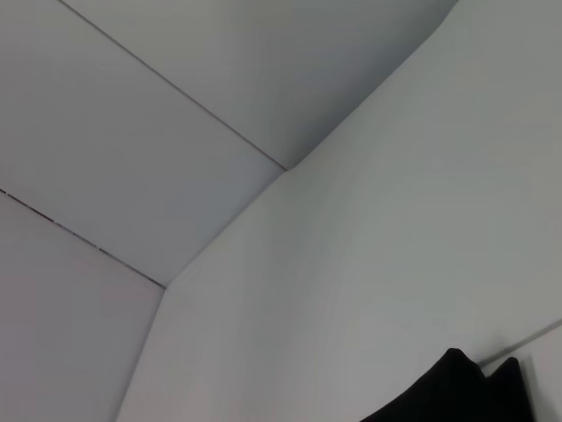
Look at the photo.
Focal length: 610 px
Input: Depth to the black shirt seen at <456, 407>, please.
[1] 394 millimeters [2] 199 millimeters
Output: 1
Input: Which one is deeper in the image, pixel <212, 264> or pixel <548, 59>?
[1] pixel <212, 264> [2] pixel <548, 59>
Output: 1
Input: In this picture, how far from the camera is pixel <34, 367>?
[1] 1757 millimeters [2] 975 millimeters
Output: 2
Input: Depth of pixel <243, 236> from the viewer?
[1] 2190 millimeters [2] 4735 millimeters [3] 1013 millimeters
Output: 3
